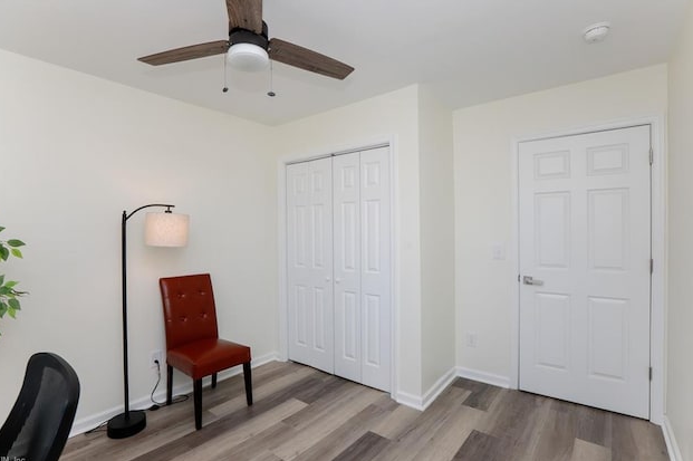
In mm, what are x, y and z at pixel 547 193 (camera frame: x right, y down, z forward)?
(1601, -294, 2799)

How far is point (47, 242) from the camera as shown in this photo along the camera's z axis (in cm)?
225

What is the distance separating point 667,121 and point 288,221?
10.2 ft

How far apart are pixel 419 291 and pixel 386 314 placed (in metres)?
0.41

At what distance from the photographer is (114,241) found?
2.56 metres

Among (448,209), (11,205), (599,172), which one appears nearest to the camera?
(11,205)

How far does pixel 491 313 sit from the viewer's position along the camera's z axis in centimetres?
307

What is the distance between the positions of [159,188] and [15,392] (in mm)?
1574

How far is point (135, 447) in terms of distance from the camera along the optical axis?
2209 millimetres

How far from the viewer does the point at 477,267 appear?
10.3ft

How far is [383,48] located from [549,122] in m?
1.54

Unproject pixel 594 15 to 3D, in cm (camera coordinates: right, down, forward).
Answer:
(128, -111, 181)

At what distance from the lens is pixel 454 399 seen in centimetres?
282

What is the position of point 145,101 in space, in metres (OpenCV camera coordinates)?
(-1.57, -1.01, 2.72)

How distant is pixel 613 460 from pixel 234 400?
101 inches

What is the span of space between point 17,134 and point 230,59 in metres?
1.63

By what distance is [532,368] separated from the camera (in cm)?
288

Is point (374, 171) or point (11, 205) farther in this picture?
point (374, 171)

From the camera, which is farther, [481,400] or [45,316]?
[481,400]

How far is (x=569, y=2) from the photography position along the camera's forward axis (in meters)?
1.71

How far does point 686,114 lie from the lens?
184 cm

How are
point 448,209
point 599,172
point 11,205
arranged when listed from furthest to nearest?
point 448,209, point 599,172, point 11,205

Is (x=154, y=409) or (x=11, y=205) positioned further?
(x=154, y=409)
